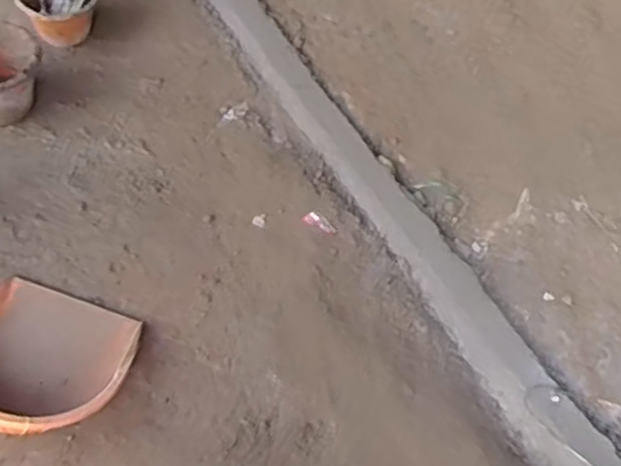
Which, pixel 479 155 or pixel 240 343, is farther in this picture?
pixel 479 155

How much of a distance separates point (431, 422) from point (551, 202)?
804mm

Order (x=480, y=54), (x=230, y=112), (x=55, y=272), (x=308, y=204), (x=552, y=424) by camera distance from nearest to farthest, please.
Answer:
1. (x=552, y=424)
2. (x=55, y=272)
3. (x=308, y=204)
4. (x=230, y=112)
5. (x=480, y=54)

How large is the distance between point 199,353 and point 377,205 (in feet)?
2.295

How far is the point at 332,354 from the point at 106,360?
0.552m

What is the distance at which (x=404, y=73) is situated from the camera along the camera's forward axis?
240.9 cm

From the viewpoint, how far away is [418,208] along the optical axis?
81.58 inches

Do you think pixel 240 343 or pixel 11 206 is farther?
pixel 11 206

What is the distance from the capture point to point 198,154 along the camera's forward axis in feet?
7.011

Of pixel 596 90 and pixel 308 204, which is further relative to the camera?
pixel 596 90

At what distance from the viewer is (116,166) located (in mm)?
2069

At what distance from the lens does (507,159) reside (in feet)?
7.128

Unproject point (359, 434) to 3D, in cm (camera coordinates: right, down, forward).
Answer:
(11.6, 47.9, 165.2)

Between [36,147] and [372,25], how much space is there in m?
1.266

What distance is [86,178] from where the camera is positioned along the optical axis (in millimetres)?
2032

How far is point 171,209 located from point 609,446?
1.308 meters

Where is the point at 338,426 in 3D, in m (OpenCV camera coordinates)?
(0.067, 0.462, 1.658)

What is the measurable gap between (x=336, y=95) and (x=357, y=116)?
109mm

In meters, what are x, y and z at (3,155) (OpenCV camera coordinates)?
(-0.897, -0.225, 2.017)

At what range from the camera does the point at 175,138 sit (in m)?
2.167

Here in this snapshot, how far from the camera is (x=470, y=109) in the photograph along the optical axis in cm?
230.5

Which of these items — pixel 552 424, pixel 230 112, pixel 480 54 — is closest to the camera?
pixel 552 424

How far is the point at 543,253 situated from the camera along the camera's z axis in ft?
6.496
